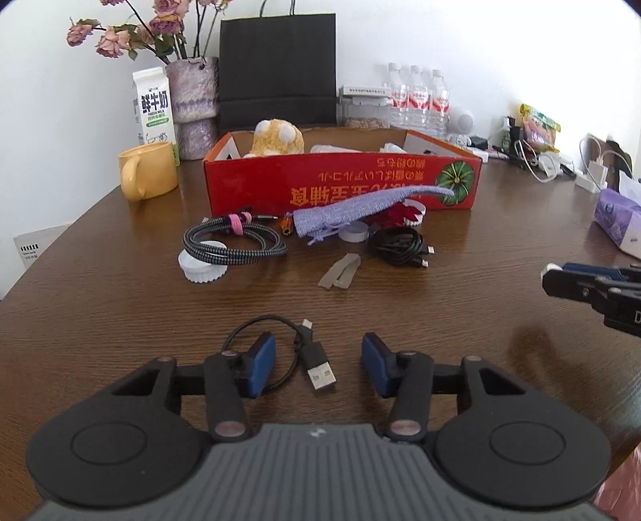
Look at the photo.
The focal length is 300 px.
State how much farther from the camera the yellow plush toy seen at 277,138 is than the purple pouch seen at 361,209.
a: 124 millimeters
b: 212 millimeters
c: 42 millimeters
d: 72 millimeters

d

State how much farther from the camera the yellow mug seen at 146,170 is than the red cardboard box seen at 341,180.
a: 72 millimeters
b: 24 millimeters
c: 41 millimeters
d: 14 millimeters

a

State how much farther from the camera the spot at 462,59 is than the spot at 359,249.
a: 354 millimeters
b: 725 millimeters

a

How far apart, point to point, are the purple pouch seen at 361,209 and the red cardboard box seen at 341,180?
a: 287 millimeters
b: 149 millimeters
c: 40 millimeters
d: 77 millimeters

d

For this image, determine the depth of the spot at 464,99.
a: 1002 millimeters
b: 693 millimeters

b

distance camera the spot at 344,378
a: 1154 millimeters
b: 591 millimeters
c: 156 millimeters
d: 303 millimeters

c

